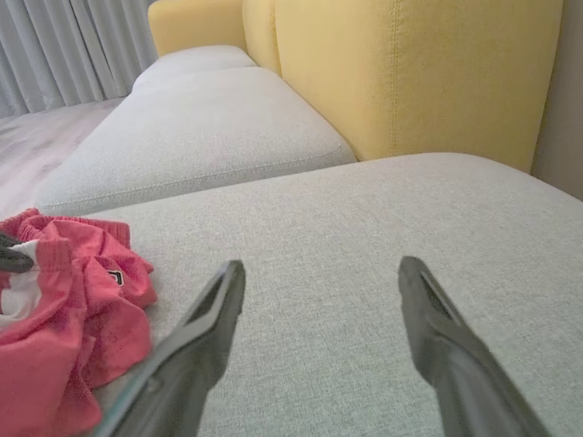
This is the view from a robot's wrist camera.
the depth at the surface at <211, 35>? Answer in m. 2.611 meters
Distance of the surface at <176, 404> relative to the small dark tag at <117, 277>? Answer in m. 0.195 meters
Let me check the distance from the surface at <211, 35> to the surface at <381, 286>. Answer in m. 2.720 meters
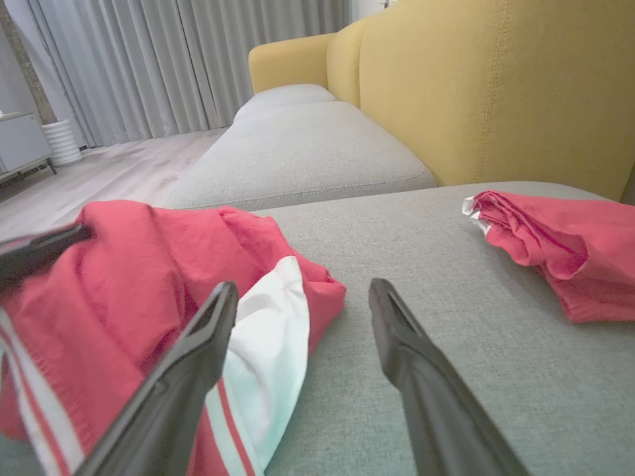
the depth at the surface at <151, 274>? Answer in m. 0.161 meters
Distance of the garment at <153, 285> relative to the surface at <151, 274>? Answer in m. 0.007 meters
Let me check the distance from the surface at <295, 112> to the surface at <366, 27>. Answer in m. 0.516 meters
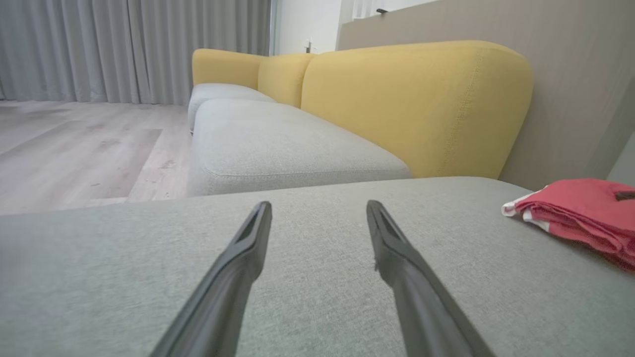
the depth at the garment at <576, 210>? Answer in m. 0.260 meters
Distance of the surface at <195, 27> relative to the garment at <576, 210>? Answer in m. 3.621 meters
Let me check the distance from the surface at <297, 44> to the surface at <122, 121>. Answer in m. 1.701 meters
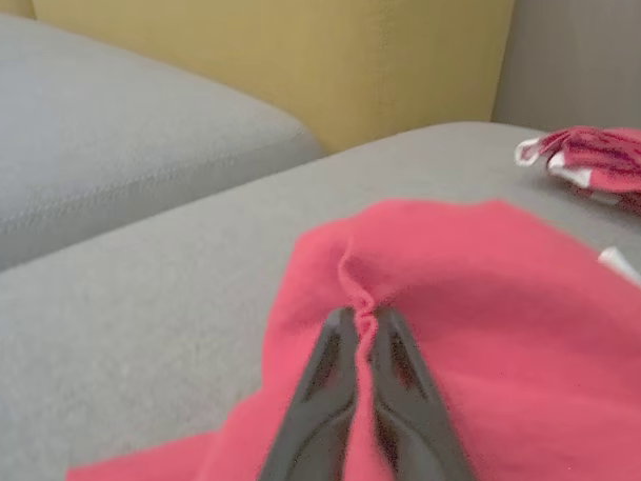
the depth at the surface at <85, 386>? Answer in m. 0.201 meters
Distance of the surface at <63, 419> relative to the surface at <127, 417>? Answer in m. 0.023 meters
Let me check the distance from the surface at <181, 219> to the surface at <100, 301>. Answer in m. 0.096 meters
